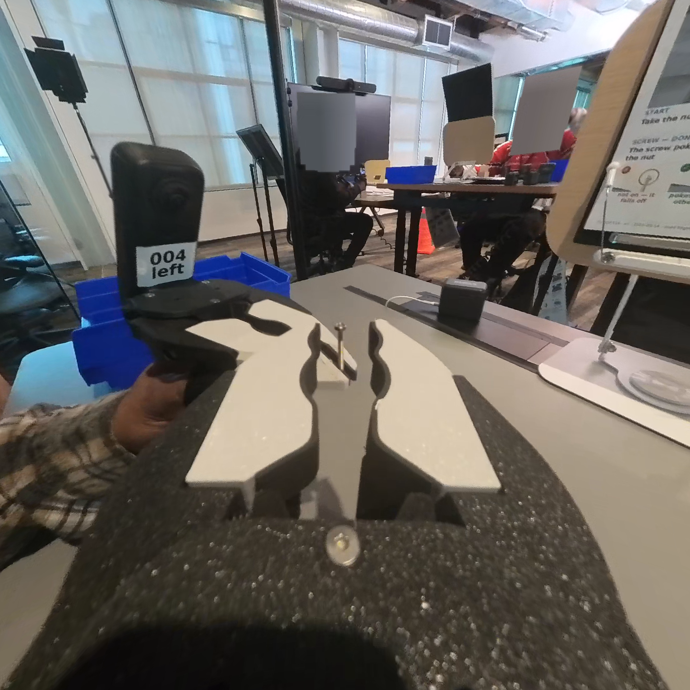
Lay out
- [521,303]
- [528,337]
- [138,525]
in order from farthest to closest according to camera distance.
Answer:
1. [521,303]
2. [528,337]
3. [138,525]

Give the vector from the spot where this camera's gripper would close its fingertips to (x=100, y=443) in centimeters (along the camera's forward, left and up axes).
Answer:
(5.8, 17.0, -7.8)

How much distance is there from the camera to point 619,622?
0.146 ft

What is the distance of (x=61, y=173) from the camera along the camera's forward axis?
325.2 cm

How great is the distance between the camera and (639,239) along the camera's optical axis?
0.967ft

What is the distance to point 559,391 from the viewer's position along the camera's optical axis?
1.193ft

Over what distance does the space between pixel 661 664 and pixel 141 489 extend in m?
0.29

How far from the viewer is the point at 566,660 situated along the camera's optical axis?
0.04 m

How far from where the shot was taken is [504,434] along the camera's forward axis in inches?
2.93

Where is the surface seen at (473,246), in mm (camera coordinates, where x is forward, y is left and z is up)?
(2303, -1022, 782)

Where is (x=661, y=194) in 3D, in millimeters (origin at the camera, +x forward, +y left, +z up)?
(277, -304, 144)

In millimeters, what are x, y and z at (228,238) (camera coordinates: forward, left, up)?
(4783, 1921, 1755)

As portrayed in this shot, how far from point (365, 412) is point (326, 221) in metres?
2.27

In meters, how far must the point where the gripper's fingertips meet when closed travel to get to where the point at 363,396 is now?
0.24

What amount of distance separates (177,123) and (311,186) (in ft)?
10.21

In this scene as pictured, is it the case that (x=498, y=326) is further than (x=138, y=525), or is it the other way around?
(x=498, y=326)

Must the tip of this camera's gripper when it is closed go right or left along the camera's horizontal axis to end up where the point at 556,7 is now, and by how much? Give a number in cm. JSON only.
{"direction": "right", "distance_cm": 311.0}

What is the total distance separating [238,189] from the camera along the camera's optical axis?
4588 millimetres

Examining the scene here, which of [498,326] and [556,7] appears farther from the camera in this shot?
[556,7]

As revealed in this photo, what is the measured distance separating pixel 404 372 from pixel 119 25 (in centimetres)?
545.1

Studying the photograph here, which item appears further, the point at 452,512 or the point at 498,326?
the point at 498,326

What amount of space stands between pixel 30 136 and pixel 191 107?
182.1 cm

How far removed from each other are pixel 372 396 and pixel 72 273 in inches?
180.38

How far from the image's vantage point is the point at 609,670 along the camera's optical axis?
38 millimetres

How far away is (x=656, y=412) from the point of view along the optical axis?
0.32 meters

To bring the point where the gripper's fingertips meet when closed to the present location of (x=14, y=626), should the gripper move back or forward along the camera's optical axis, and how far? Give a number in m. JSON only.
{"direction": "forward", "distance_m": 0.045}

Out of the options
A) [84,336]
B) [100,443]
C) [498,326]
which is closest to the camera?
[100,443]
